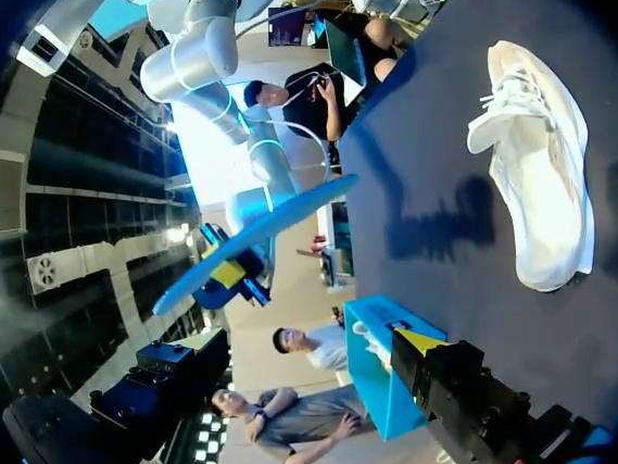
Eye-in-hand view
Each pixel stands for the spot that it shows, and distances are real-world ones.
pixel <316, 125> to pixel <322, 227> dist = 3.0 feet
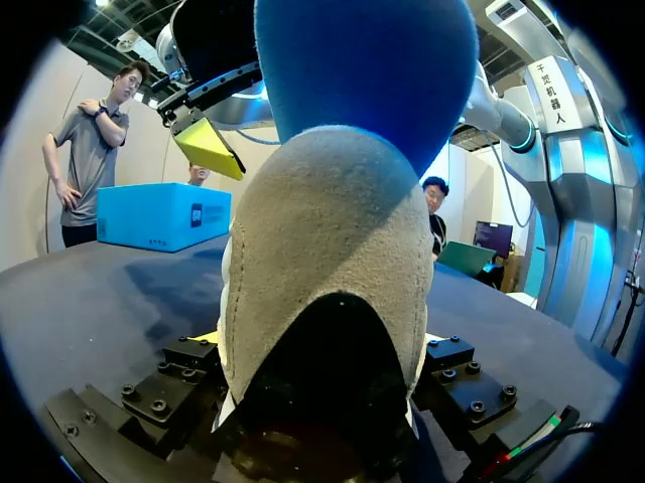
pixel <459, 345> to pixel <241, 84> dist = 0.7 feet
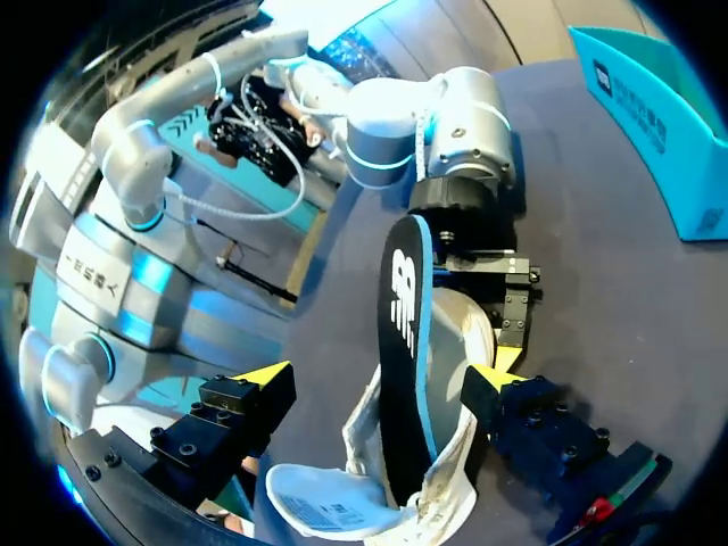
pixel <208, 366> to pixel <278, 94> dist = 4.1 feet
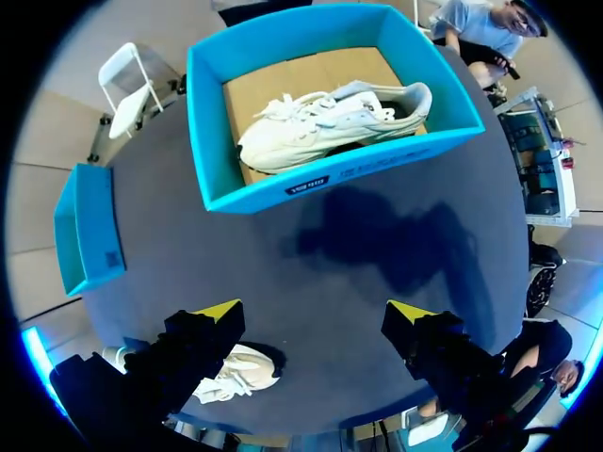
pixel <321, 237> to pixel <464, 239> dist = 1.0 feet
